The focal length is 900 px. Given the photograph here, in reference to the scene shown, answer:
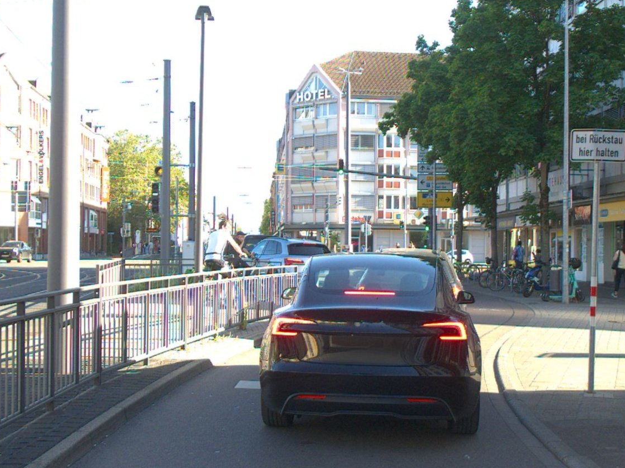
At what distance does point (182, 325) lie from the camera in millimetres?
11455

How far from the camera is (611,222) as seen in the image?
36.4 metres

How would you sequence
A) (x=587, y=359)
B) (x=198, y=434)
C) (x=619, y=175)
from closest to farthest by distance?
(x=198, y=434) < (x=587, y=359) < (x=619, y=175)

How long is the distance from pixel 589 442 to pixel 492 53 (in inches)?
872

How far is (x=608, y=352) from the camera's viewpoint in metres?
13.2

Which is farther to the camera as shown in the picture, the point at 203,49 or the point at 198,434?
the point at 203,49

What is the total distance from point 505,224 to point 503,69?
57.1ft

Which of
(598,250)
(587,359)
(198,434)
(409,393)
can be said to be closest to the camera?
(409,393)

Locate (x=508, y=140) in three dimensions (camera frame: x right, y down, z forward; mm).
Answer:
(5991, -2706, 27441)

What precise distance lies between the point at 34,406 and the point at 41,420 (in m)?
0.18

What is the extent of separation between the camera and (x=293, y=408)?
6991mm

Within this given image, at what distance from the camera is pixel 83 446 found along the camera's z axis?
6.42 m

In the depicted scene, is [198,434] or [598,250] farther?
[598,250]

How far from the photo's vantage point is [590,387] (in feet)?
32.2

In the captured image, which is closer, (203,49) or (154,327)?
(154,327)

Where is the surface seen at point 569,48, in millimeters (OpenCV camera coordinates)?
(8172, -5626, 28638)

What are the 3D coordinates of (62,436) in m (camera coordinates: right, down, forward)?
(-1.81, 1.39, 6.48)

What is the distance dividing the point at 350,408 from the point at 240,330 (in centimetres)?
756

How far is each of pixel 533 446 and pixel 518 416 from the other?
52.1 inches

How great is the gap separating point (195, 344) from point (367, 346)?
19.2 ft

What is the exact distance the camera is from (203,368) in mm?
10652

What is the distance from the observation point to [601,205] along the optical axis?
107ft

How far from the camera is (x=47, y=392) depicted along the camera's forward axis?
7.26 m
